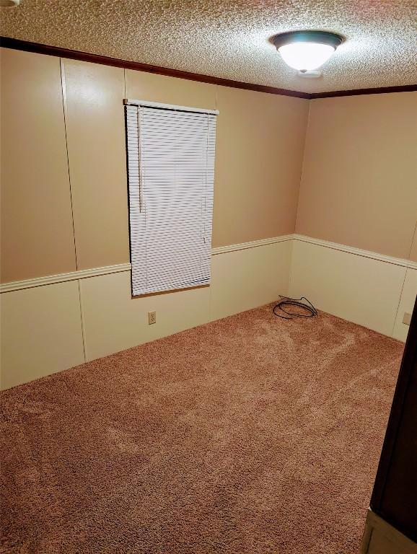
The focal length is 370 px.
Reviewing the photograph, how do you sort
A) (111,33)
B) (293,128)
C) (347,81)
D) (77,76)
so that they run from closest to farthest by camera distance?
(111,33) < (77,76) < (347,81) < (293,128)

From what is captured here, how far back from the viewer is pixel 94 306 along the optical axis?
3.02 m

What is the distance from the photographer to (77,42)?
7.11ft

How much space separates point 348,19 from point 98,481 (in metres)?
2.54

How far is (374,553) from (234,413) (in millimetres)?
1543

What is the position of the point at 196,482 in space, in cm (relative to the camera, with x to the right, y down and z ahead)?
(-7, 112, 202)

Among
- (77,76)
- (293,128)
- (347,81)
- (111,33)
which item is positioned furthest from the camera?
(293,128)

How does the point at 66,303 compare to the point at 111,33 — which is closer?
the point at 111,33

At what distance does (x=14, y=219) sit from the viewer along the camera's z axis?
2.46 metres

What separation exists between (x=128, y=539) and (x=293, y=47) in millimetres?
2525

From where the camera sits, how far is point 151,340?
347cm

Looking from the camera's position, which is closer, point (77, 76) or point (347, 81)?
point (77, 76)

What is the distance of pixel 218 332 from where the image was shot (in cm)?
367

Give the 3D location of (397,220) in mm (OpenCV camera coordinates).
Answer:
(1768, -529, 3459)

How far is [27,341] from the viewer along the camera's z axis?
2.72 m

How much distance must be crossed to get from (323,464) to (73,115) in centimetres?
275

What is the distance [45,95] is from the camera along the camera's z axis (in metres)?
2.40

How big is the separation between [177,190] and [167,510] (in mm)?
2321

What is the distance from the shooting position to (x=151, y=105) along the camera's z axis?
2822mm

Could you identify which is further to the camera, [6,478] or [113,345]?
[113,345]

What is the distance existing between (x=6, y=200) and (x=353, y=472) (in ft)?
8.85

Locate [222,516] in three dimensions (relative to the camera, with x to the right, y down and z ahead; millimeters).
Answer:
(70, 1191, 1840)

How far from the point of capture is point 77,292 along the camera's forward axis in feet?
9.46
